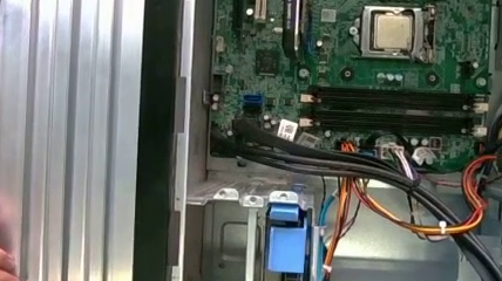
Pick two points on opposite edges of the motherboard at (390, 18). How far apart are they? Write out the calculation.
Physical size ≈ 24.6 cm
Endpoints: (216, 4), (492, 27)
Size in pixels = √((492 - 216)² + (27 - 4)²) = 277 px
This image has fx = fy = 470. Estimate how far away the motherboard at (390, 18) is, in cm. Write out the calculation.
Depth = focal length × physical size / size in pixels = 470 × 24.6 / 277 = 41.7 cm
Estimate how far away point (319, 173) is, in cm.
34.3
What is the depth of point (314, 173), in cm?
34.3
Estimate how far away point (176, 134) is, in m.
0.26
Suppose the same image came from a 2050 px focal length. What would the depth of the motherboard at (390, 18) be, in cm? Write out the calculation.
Depth = focal length × physical size / size in pixels = 2050 × 24.6 / 277 = 182.1 cm
